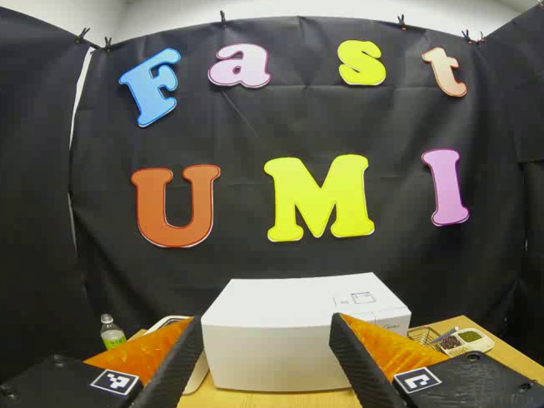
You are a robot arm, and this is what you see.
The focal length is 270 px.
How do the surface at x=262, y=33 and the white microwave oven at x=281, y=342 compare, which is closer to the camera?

the white microwave oven at x=281, y=342

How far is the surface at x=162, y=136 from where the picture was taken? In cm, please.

81.9 cm

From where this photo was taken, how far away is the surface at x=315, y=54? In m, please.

0.843 m

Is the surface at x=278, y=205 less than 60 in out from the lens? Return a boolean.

true

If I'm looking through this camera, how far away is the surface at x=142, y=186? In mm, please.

796 mm

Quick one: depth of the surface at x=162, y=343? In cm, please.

10.7 cm

